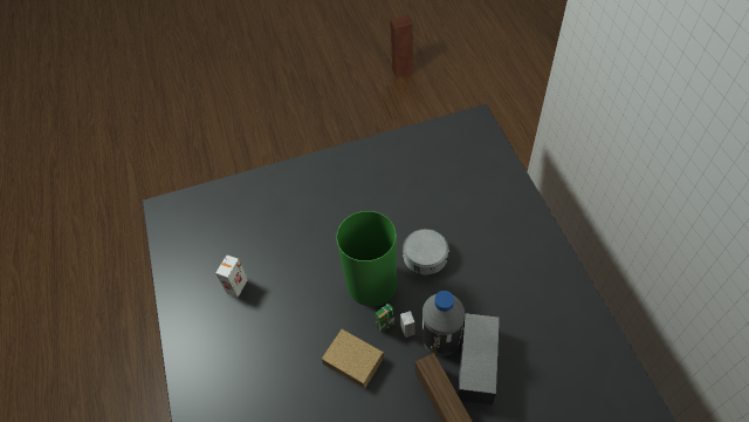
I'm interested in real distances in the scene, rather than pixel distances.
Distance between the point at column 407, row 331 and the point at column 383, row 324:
4.4 centimeters
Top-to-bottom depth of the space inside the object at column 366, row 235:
16.5 centimeters
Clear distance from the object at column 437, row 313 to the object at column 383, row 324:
5.2 centimeters
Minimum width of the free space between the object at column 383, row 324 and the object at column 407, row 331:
1.3 centimeters
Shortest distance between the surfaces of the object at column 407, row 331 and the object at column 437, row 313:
1.3 centimeters
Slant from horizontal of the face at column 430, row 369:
0°
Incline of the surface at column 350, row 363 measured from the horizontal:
0°
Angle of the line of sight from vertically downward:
35°
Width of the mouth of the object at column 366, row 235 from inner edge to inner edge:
9.6 centimeters
